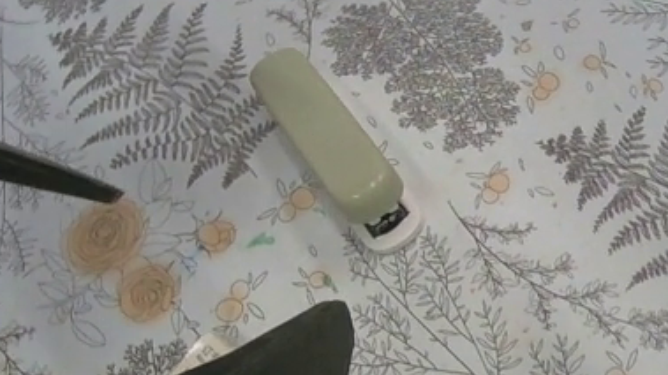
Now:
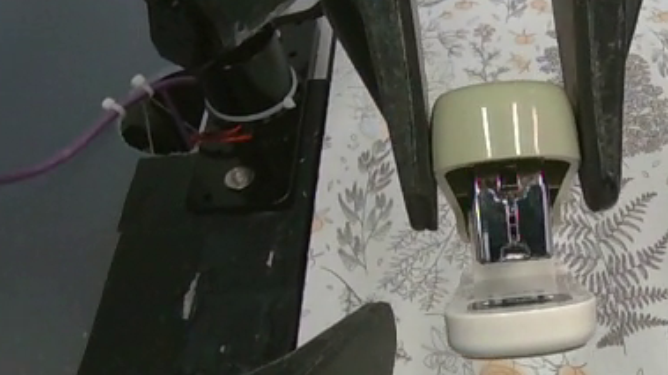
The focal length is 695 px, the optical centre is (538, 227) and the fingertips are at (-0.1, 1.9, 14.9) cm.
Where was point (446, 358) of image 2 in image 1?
[73, 302]
